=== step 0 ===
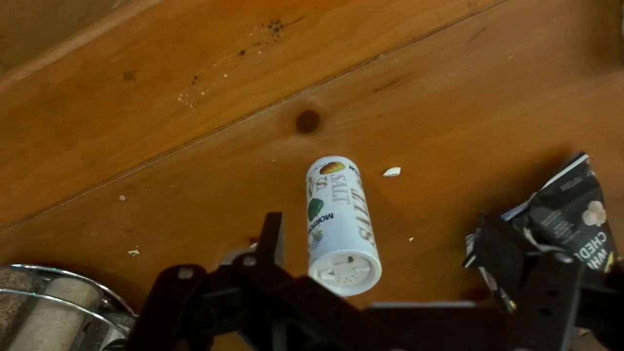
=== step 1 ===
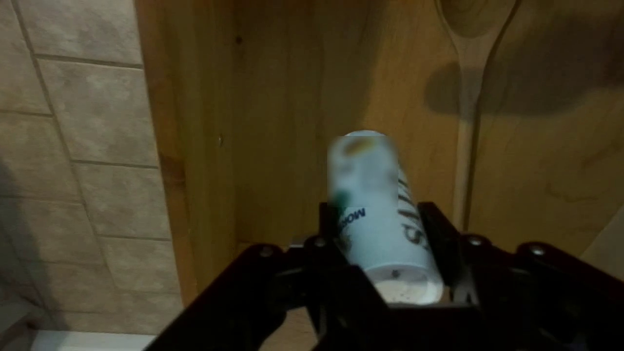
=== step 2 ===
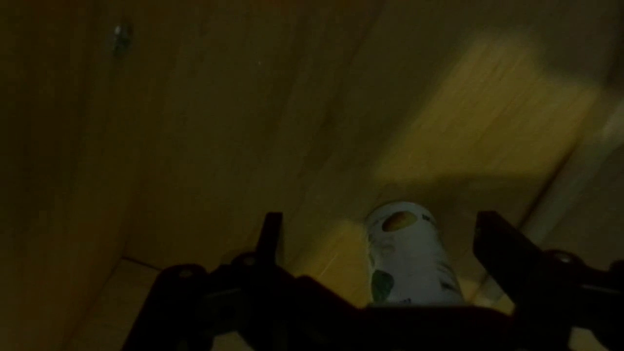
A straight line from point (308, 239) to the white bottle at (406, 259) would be 69 millimetres long.
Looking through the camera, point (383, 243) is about 185 millimetres away.
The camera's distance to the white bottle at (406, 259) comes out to 170 millimetres.
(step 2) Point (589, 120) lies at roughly 166 millimetres from the camera.
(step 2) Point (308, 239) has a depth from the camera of 220 millimetres.
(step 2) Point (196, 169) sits 190 millimetres from the camera.
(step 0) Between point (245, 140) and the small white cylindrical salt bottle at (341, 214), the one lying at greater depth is point (245, 140).
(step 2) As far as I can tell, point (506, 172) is 187 millimetres from the camera.
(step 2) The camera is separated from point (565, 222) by 203 millimetres.
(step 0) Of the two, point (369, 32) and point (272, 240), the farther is point (369, 32).
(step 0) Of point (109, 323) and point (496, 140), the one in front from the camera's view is point (496, 140).
